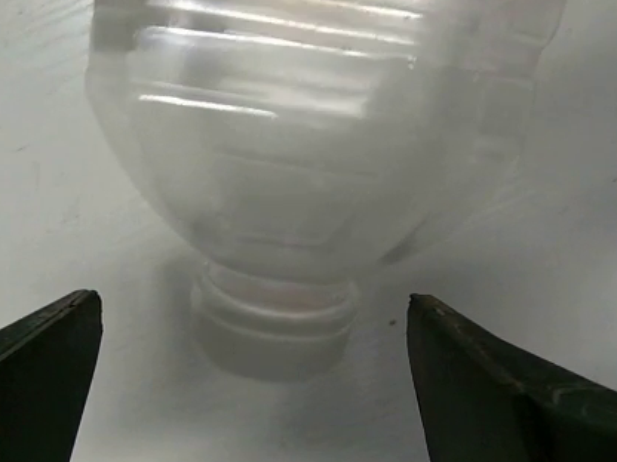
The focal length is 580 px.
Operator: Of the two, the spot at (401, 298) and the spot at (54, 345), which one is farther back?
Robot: The spot at (401, 298).
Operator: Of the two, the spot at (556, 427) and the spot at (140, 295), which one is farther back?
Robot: The spot at (140, 295).
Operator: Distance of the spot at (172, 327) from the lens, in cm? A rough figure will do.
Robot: 19 cm.
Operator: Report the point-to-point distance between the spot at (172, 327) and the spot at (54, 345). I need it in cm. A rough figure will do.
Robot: 8 cm.
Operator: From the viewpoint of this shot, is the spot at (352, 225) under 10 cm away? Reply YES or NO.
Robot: NO.
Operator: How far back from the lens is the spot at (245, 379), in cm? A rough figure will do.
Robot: 20 cm.
